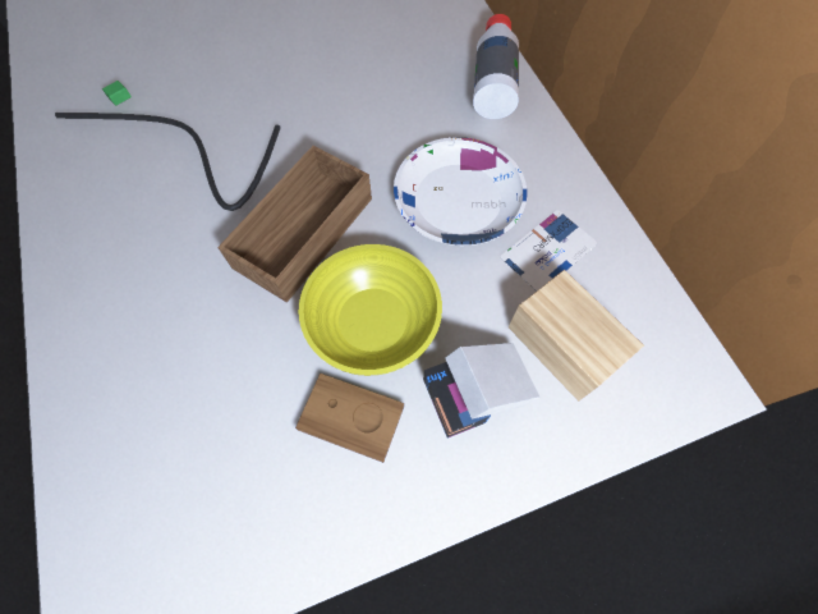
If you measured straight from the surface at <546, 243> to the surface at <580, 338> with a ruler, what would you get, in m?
About 0.130 meters
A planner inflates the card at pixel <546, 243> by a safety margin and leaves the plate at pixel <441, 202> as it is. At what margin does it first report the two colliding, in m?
About 0.017 meters
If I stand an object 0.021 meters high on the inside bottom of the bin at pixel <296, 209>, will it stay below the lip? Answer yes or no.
Yes
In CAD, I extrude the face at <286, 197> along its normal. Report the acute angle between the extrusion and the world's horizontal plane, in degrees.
About 1°
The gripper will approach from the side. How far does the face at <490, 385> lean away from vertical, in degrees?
About 51°
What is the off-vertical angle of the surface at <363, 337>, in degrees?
About 90°
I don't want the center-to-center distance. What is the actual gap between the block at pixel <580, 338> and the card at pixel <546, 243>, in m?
About 0.006 meters
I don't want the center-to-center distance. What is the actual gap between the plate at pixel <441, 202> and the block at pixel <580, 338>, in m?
About 0.071 meters
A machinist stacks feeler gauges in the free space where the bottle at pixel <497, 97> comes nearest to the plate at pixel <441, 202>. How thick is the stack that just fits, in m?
About 0.049 meters
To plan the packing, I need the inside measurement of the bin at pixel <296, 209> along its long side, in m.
About 0.134 meters
